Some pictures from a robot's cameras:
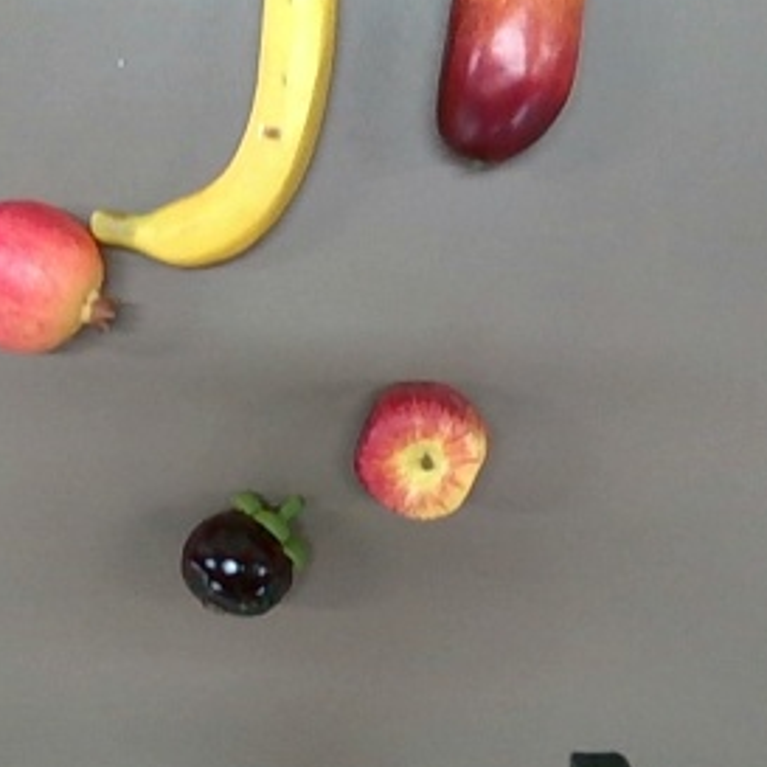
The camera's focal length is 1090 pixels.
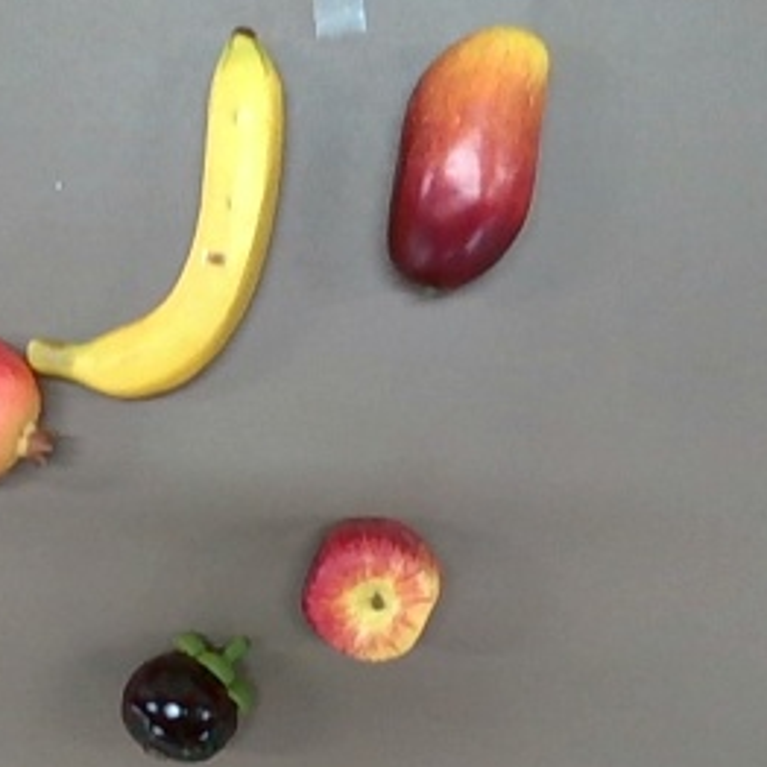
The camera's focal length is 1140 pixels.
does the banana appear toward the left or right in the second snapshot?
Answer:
left
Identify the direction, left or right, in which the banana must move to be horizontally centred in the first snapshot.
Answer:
right
